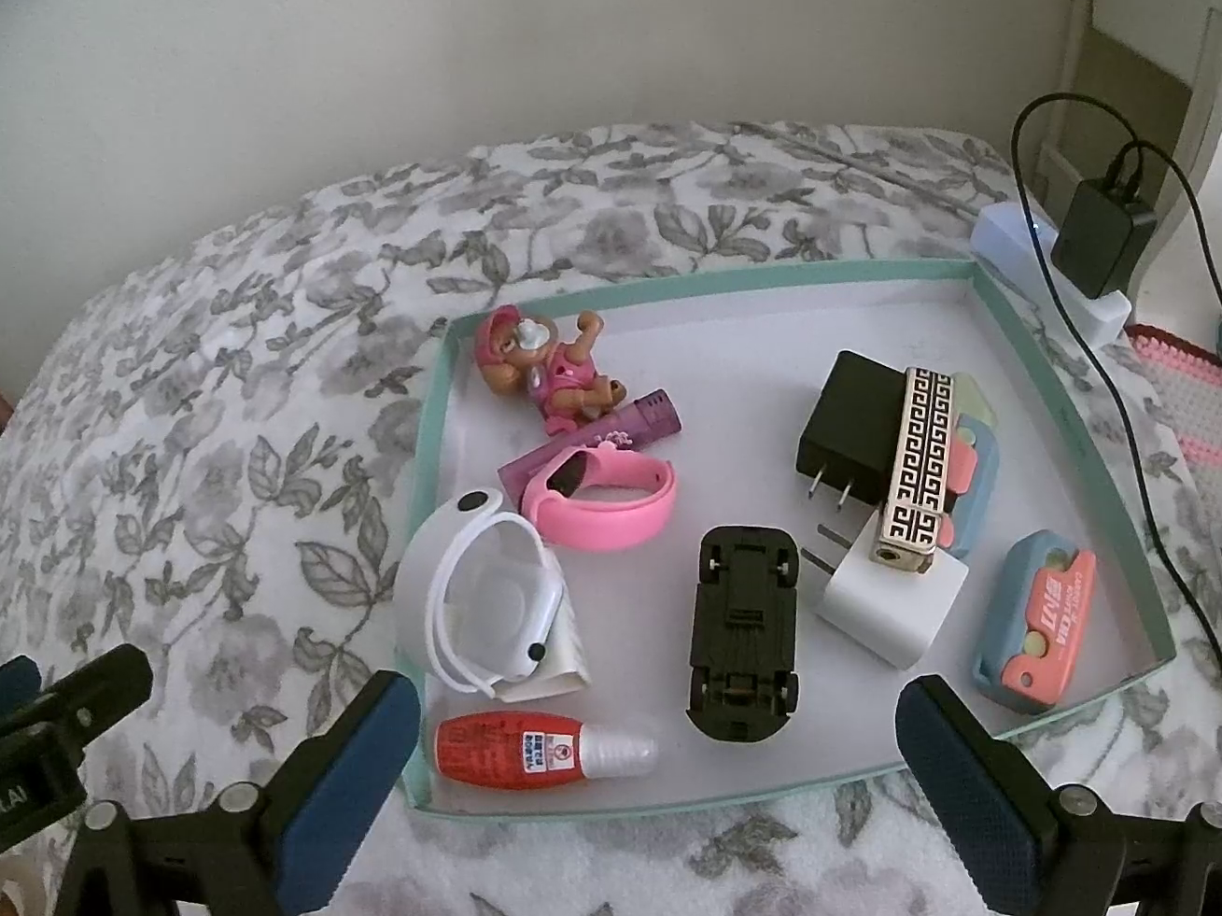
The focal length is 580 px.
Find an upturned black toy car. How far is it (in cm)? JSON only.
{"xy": [743, 630], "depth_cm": 18.2}
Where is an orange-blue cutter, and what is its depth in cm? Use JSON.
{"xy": [1035, 621], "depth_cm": 17.3}
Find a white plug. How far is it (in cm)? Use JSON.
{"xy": [891, 607], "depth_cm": 17.8}
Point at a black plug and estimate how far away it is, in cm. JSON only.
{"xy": [844, 429], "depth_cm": 21.5}
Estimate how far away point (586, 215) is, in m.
0.356
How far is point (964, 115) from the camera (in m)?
0.418
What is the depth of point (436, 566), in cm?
14.9
